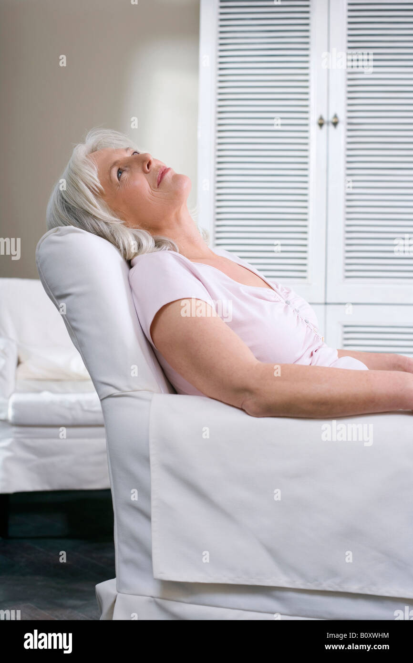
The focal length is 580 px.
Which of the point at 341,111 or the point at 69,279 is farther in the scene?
the point at 341,111

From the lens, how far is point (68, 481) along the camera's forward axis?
6.70ft

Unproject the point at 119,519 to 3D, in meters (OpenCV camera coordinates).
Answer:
(-0.13, 0.29, 0.89)

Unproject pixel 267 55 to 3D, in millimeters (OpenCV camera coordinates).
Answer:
(317, -1427, 2980)

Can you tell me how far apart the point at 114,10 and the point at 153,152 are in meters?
0.84

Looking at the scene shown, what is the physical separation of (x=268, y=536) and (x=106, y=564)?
1155mm

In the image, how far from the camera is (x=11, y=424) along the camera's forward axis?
2.05 metres

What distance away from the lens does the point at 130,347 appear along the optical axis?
92 cm

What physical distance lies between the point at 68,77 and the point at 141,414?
3011mm

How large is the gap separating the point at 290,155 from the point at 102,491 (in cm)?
194

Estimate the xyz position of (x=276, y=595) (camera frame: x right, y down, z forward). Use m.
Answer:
(0.10, 0.39, 0.84)

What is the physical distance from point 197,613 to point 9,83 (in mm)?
3276

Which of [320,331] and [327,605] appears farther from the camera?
[320,331]

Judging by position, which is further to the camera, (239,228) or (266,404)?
(239,228)

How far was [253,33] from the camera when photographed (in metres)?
2.98

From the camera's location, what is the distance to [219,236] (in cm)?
302

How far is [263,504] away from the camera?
83 centimetres

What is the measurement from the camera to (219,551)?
83 centimetres

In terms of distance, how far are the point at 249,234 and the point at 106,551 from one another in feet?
5.69

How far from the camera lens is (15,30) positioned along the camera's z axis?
331 cm

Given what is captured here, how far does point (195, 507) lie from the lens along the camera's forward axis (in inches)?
33.3
